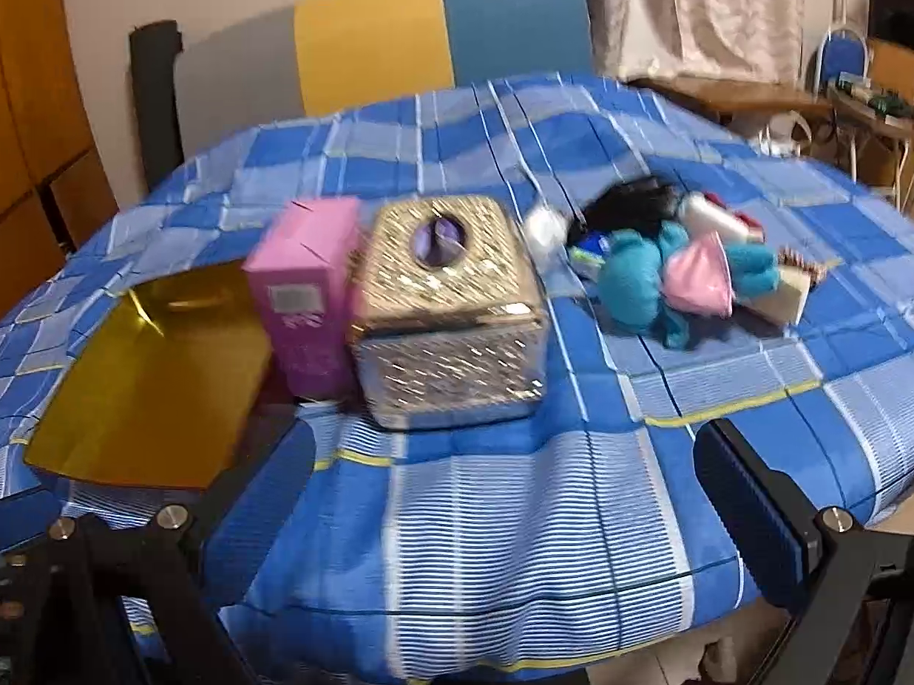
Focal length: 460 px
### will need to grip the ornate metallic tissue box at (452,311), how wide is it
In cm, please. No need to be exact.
11 cm

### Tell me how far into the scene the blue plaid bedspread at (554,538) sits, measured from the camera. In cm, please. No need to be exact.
23 cm

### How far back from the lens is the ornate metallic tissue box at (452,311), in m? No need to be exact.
0.26 m

